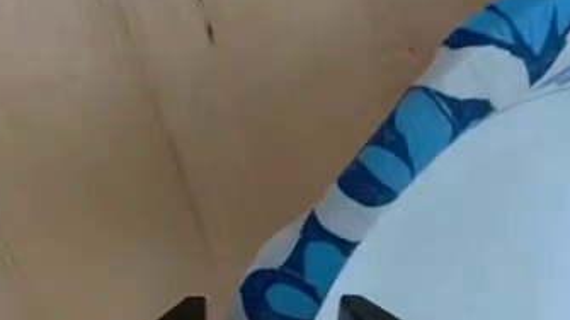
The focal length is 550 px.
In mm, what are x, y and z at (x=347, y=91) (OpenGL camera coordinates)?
(14, 15, -129)

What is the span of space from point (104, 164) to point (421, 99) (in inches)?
2.77

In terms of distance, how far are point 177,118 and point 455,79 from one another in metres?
0.061

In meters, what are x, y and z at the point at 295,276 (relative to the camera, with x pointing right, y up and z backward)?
(0.001, -0.018, -0.085)

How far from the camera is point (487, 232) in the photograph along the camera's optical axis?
0.143m

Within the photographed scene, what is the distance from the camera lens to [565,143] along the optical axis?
0.456 ft

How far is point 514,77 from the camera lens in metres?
0.087

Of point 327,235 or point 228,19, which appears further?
point 228,19

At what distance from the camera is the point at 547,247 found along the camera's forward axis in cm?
14.7

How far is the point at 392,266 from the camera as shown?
13.9cm

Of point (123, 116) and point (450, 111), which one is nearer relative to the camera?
point (450, 111)

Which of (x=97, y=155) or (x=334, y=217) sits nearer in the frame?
(x=334, y=217)

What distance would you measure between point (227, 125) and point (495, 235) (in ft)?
0.241

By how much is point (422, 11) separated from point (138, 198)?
7.5 centimetres

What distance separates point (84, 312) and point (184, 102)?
0.056 metres

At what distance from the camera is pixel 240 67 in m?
0.122

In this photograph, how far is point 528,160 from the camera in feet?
0.456

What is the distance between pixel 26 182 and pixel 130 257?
2.9cm

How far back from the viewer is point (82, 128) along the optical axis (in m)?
0.117

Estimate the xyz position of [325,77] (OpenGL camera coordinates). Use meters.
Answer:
(0.009, 0.018, -0.127)

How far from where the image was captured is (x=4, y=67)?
0.111 meters
